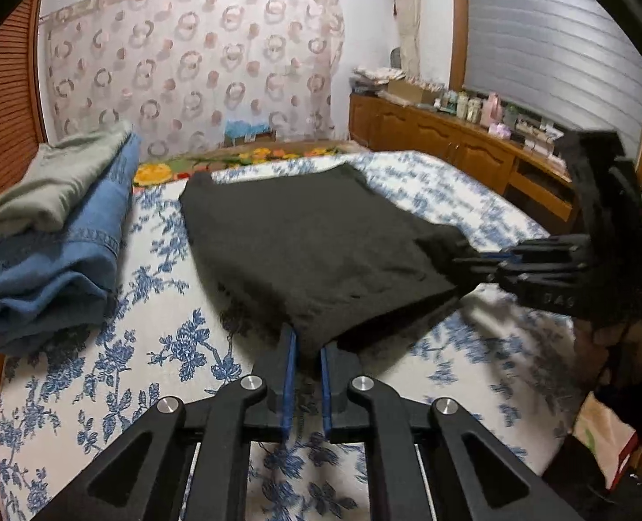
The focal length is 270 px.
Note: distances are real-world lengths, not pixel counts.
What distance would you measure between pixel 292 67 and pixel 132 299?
2.17 meters

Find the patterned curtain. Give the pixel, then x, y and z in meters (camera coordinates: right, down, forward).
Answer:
[191,57], at (-0.886, -1.449, 1.372)

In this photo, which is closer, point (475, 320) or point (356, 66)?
point (475, 320)

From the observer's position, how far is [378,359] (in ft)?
0.55

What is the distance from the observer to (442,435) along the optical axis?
0.05 meters

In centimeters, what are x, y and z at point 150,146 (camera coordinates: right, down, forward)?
(-125.4, -86.5, 162.0)

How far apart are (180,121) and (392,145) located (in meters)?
1.58

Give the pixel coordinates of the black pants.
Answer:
(315, 233)

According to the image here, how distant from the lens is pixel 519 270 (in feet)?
0.47

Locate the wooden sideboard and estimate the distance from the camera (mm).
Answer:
[446,141], 1428 mm

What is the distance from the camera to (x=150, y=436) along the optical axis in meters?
0.05

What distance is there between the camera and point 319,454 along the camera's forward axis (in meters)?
0.12

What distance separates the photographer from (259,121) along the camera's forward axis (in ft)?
6.24

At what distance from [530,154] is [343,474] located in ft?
5.32

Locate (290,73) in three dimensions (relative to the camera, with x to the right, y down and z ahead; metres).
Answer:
(-0.219, -1.452, 1.750)

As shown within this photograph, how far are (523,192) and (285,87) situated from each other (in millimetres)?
1793

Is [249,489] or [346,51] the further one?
[346,51]

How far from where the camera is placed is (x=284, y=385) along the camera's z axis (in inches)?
2.99

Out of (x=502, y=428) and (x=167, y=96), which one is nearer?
(x=502, y=428)

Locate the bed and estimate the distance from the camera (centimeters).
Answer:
(94, 366), 13.5 centimeters

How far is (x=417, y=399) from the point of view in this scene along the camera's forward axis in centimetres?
14.6
